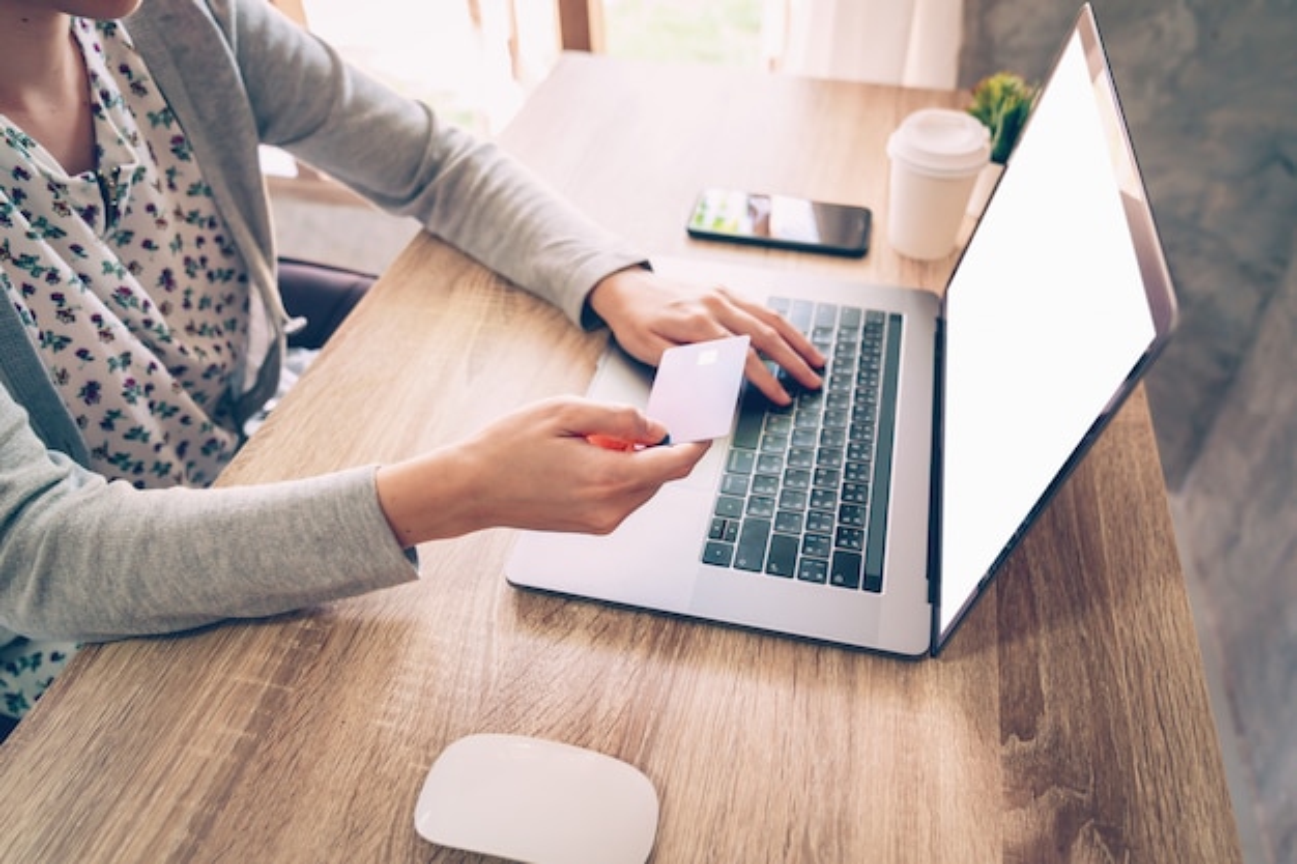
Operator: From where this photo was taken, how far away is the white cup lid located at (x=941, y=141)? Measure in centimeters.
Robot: 83.8
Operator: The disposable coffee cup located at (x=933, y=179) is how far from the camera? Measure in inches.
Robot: 32.6
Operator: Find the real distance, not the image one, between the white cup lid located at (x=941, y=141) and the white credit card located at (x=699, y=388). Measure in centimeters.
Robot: 31.0
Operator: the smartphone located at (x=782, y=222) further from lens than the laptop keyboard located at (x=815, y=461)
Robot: Yes.
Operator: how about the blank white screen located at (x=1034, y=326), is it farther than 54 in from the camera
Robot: No.
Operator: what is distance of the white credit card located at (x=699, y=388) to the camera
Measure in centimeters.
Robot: 69.5
